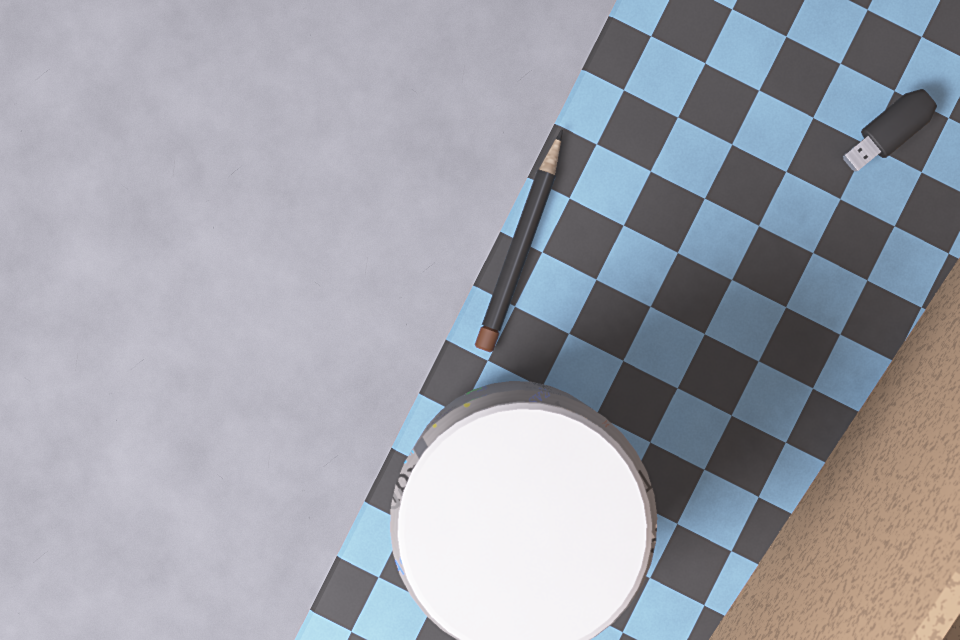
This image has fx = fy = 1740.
Need depth of the point at [465, 342] from the camera. Measure in meters.
0.689
Which is further off, the jar @ [522, 517] or the point at [633, 164]?
point at [633, 164]
Guess how far the point at [206, 154] is from the lens. Measure in meters.
1.409
Give me the difference in range between the plug @ [892, 128] and the point at [652, 535], the first being farther. Measure in meters.
0.104
